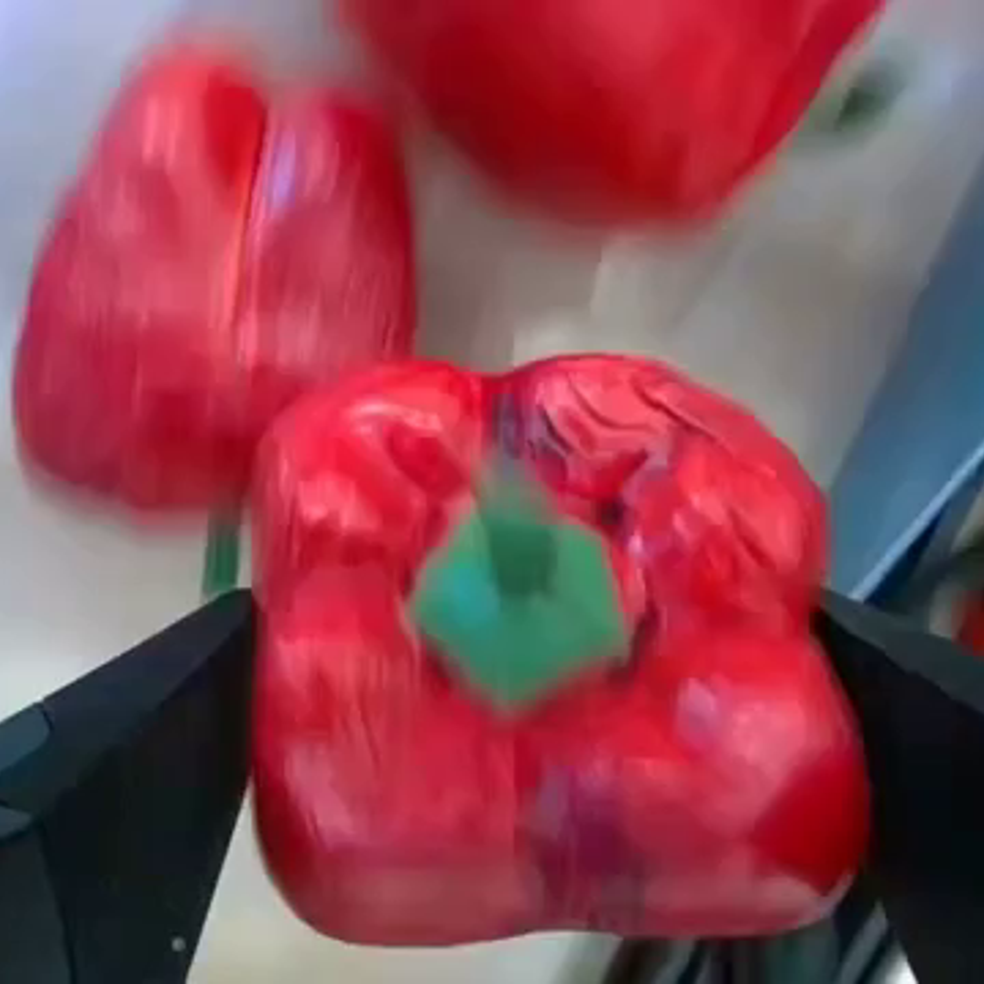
I need the distance between the fingertips and the red bell pepper at x=550, y=657. Reply in plain English. Answer: About 2.4 cm.
